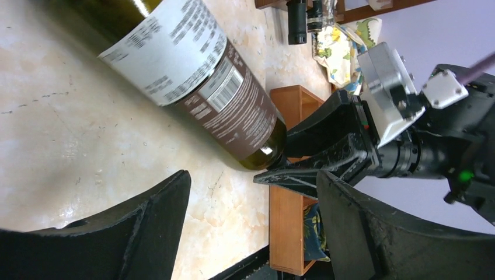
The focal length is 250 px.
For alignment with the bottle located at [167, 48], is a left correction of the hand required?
yes
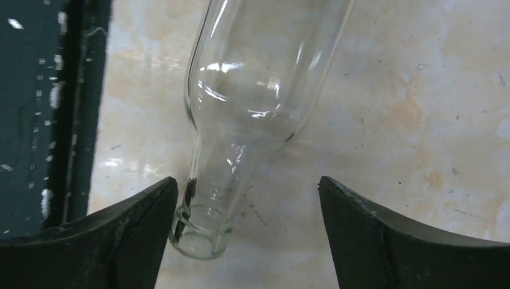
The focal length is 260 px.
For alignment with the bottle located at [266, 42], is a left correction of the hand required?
no
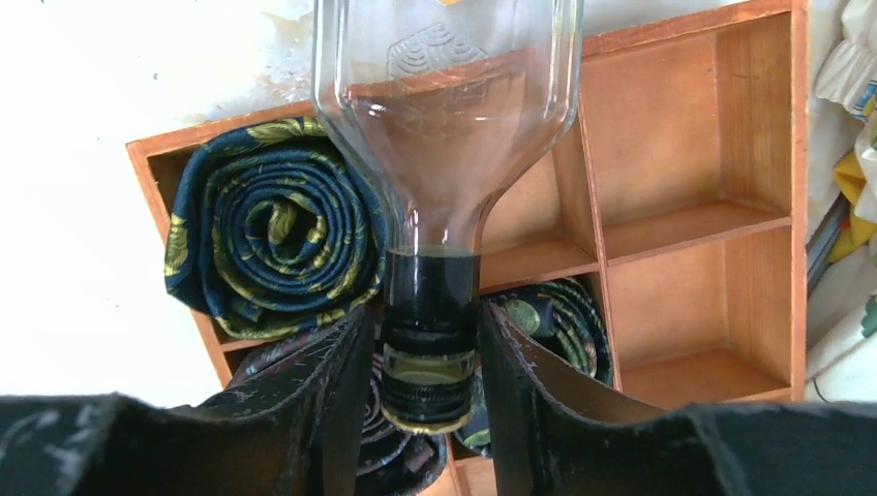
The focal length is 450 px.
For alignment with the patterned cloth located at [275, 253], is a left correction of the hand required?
yes
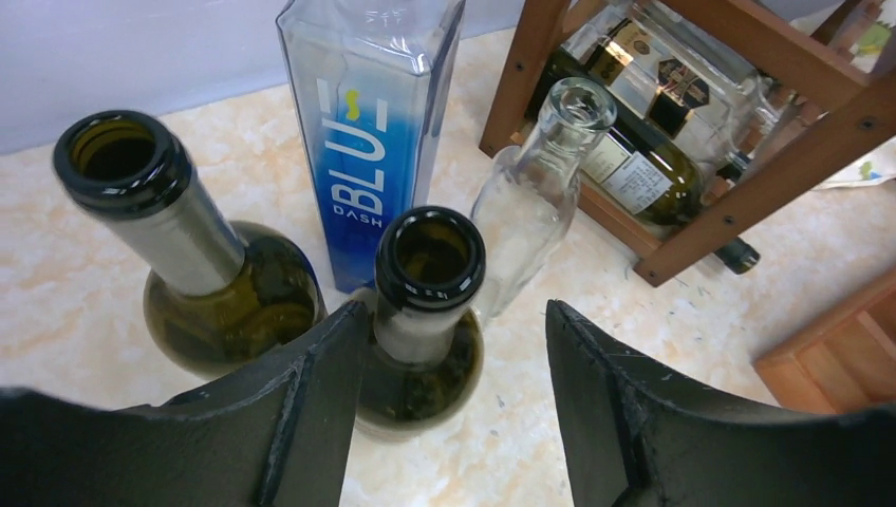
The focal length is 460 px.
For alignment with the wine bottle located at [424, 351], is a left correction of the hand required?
yes
